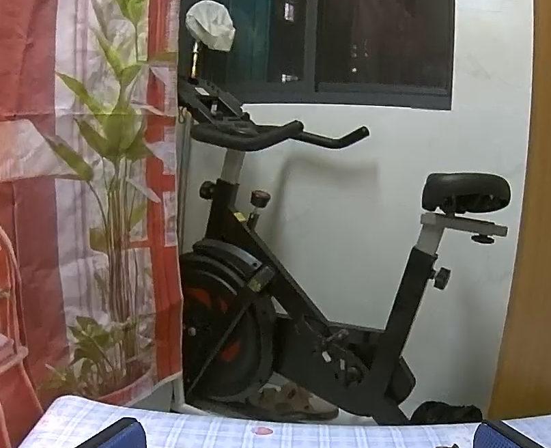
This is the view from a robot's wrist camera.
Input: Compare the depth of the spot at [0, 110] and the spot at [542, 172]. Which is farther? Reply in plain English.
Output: The spot at [0, 110], it's more distant.
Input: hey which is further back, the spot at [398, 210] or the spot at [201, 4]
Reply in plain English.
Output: The spot at [201, 4] is further away.
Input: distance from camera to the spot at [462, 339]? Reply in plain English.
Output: The camera is 1.41 m from the spot at [462, 339].
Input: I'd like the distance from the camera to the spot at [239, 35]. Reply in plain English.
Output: It's 1.82 m away.
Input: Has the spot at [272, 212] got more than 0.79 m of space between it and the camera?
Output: Yes
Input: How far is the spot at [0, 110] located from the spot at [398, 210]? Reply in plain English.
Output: Close to 1.08 m.
